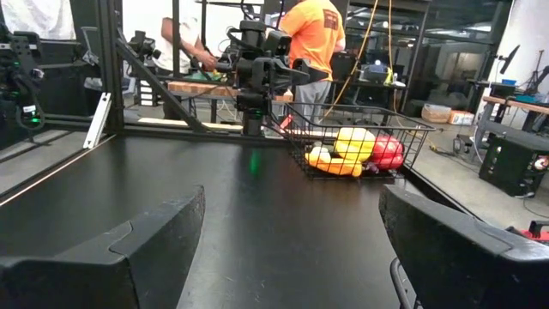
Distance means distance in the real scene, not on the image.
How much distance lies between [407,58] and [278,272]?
16.770ft

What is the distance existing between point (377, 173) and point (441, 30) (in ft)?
16.781

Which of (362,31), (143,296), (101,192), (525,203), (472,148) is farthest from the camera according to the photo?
(362,31)

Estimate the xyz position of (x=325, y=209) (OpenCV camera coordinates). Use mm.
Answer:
(86, 92, 468)

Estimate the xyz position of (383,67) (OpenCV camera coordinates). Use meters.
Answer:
(1.683, -1.332, 4.302)

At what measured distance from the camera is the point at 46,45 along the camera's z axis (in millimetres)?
2959

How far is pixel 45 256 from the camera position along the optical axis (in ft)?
1.011

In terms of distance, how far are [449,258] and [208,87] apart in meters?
1.786

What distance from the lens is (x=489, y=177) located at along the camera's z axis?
2968 millimetres

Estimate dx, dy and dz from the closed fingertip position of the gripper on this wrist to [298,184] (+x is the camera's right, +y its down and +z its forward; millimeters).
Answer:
(39, 42, 440)

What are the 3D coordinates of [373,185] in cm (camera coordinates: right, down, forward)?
(20.7, 6.6, 58.1)

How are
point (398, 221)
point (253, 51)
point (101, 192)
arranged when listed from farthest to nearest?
point (253, 51)
point (101, 192)
point (398, 221)

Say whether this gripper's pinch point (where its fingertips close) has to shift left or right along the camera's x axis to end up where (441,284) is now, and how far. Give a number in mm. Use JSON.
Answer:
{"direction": "right", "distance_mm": 35}

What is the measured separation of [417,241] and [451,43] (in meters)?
5.722

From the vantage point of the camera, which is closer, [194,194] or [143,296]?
[143,296]

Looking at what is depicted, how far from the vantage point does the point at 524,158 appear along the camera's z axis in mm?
2626

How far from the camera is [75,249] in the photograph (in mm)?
62

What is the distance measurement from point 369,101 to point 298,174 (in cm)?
441.4

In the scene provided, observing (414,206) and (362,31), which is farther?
(362,31)

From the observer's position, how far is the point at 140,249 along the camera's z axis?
6.4cm

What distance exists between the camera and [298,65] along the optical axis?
644 millimetres

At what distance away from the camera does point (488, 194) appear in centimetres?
265.3

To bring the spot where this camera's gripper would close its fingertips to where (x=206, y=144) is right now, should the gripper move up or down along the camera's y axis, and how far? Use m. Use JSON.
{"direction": "up", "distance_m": 0.042}

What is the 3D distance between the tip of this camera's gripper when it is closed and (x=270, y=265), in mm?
248

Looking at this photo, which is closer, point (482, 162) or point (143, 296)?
point (143, 296)

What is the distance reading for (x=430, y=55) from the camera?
4.687m
